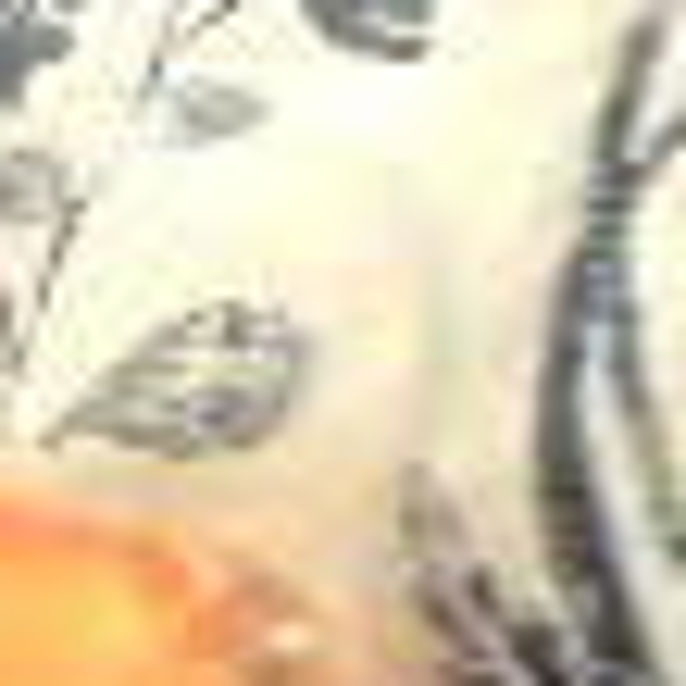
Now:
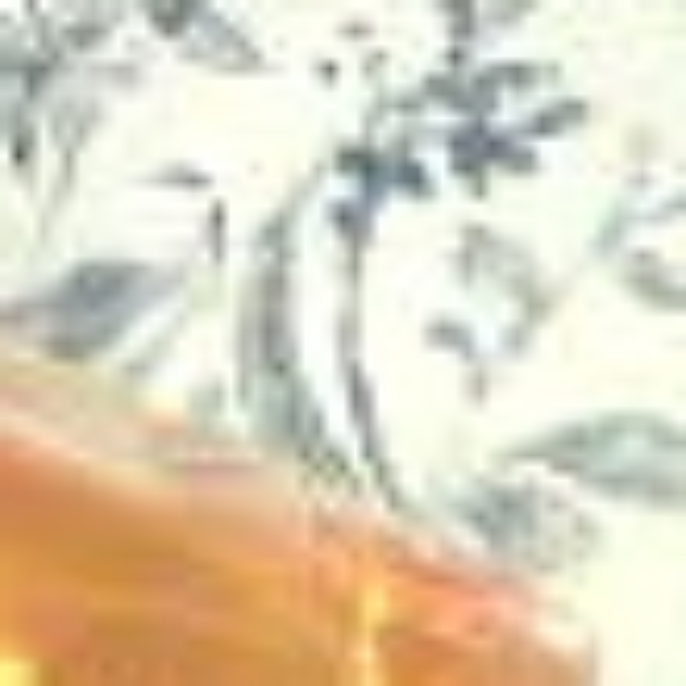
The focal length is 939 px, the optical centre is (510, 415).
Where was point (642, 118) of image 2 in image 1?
out of view
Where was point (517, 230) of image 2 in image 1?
[52, 131]
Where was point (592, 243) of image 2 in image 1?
[133, 101]
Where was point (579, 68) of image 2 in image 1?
out of view
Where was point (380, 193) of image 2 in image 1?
out of view
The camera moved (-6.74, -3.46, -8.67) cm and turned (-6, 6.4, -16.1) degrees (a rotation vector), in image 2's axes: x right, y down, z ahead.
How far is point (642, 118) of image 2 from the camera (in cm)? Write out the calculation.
Match in image 1: out of view, so can't triangulate
Depth ≈ 20.1 cm
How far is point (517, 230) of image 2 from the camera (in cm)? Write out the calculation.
Match in image 1: (52, 131)
Lens distortion: too large to triangulate
Depth ≈ 20.2 cm
